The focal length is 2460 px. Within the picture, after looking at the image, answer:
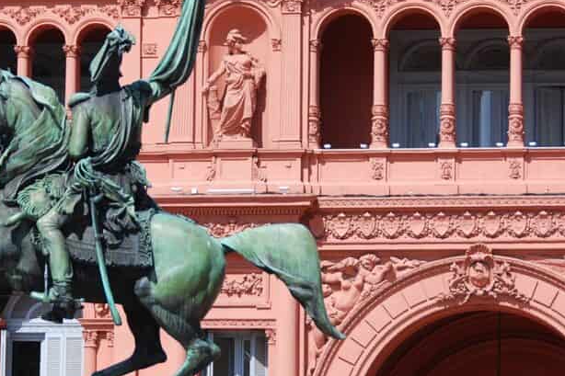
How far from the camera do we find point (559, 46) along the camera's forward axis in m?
53.6

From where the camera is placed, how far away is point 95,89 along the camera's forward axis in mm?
25483

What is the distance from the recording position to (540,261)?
50.6m

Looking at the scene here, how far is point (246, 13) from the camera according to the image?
5242 centimetres

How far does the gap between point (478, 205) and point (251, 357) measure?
18.7 feet

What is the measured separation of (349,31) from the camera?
179 feet

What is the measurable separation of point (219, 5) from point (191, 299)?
2767 centimetres

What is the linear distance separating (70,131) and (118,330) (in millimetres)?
26973

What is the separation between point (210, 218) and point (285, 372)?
3.64 metres

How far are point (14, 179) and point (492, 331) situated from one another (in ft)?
113

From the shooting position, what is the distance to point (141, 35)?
52.8 meters

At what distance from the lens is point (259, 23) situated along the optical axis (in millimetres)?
52453

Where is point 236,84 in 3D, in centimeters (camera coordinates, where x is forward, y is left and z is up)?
(5177, 98, 219)

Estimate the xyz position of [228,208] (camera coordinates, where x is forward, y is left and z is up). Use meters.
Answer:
(51.26, 1.12, -0.42)

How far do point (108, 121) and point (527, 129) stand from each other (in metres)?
28.6

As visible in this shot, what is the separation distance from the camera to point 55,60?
54936 mm

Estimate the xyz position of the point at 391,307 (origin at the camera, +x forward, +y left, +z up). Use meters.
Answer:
(50.94, -2.26, -2.48)

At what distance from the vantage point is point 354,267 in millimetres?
51058
